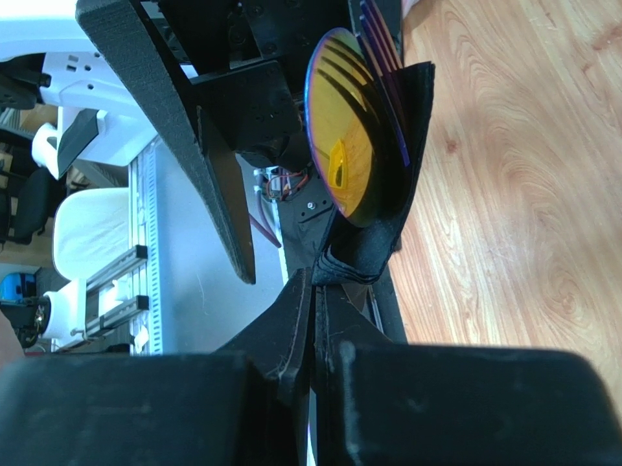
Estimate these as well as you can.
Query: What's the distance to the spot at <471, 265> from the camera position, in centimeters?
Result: 43.2
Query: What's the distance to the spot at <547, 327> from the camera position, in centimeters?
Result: 37.6
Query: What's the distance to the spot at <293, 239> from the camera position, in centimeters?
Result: 60.4
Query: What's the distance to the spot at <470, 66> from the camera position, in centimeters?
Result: 47.1
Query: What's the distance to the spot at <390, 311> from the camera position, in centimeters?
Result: 48.6
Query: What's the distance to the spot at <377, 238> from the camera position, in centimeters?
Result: 12.4
